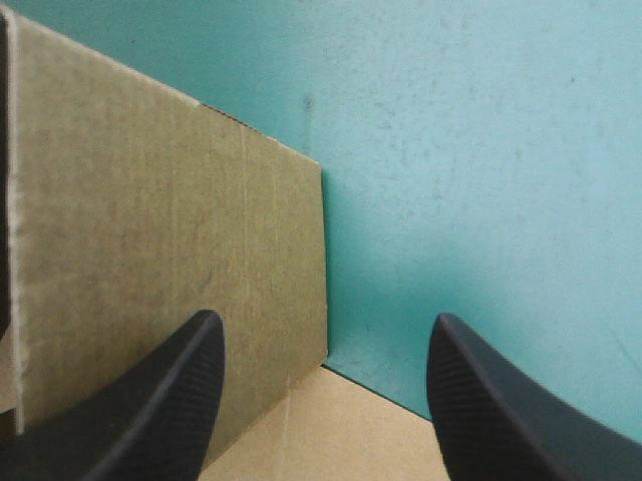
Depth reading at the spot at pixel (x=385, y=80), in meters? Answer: 0.265m
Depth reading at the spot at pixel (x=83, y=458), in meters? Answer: 0.063m
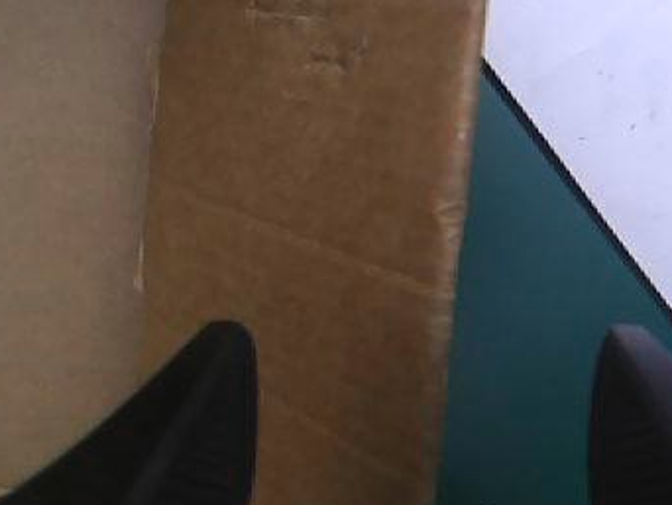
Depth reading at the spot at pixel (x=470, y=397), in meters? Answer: 0.263m
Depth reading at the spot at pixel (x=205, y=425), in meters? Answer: 0.099m
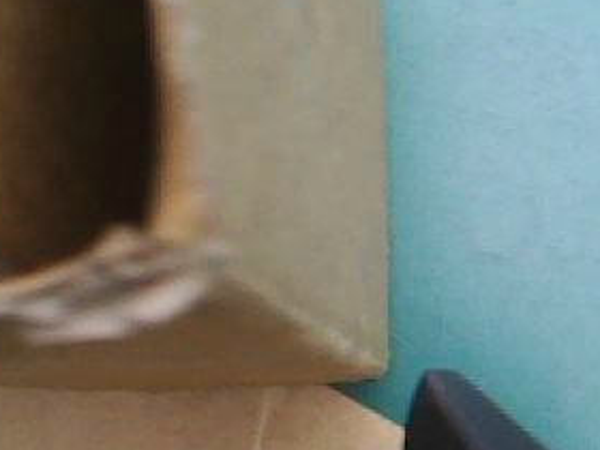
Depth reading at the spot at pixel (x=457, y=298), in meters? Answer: 0.236m
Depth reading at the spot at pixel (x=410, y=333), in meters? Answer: 0.236m
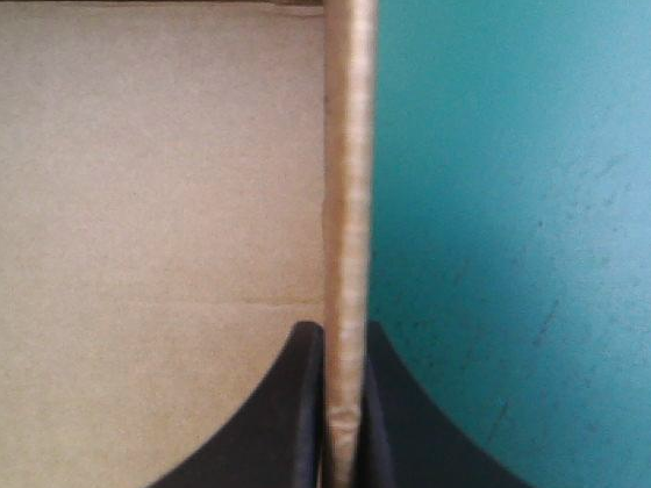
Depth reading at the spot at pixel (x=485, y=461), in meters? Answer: 0.074m
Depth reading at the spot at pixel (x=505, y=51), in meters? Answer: 0.317m
